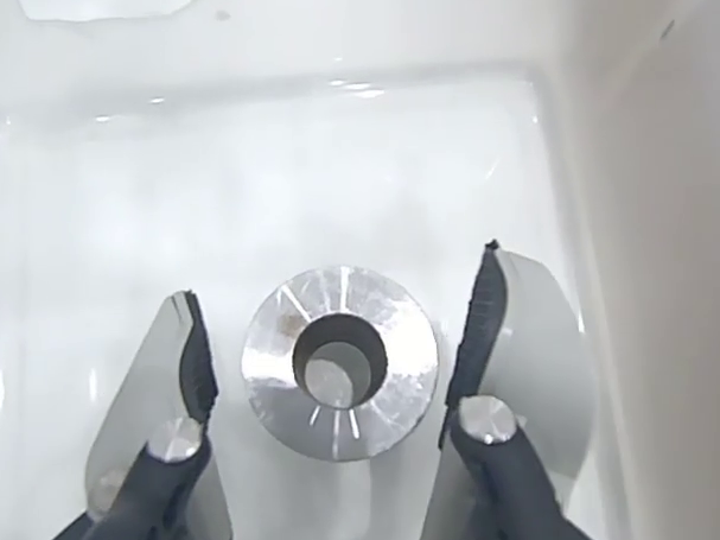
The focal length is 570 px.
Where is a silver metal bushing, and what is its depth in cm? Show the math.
Pixel: (341, 355)
Edges: (242, 363), (438, 363)
Size in pixels = 438 − 242 = 196 px
Real size ≈ 3.8 cm
Depth = focal length × real size ÷ size in pixels = 570 × 3.8 ÷ 196 = 11.1 cm
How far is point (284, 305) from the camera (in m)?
0.113
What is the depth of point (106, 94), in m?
0.170
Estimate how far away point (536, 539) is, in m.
0.073
